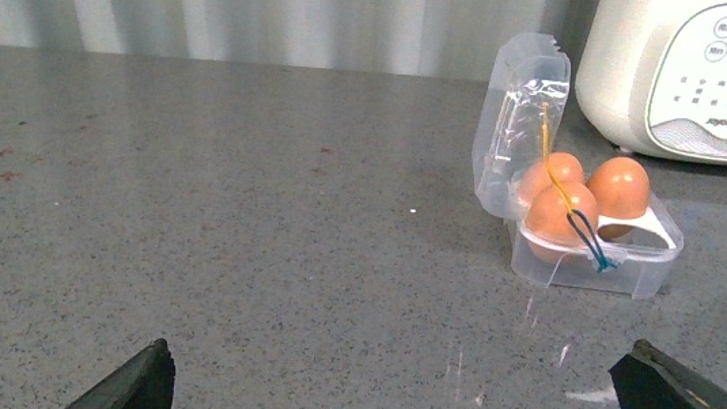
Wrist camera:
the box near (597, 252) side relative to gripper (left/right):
right
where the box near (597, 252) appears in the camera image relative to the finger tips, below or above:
above
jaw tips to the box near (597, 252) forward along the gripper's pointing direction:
7.8 in
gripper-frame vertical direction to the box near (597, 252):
down
